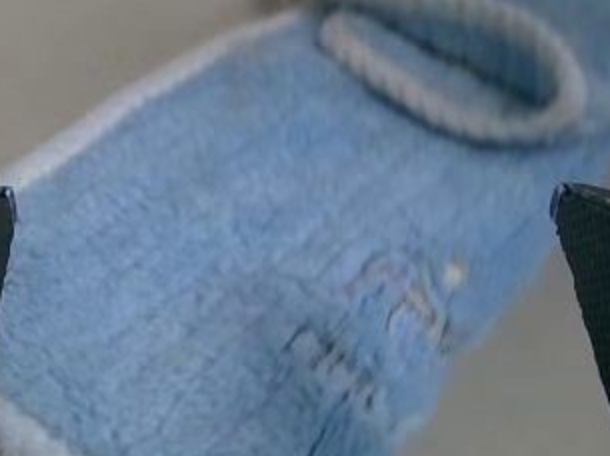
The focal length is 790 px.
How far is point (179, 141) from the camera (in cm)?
21.0
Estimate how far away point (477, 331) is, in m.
0.178
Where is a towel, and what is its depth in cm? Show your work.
Pixel: (375, 265)
Edges: (104, 104), (462, 349)
Apparent span = √((462 - 104)² + (349 - 104)²) = 434 px
Actual span ≈ 11.0 cm
Depth = focal length × actual span / apparent span = 790 × 11.0 / 434 = 20.0 cm
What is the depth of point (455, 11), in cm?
24.8
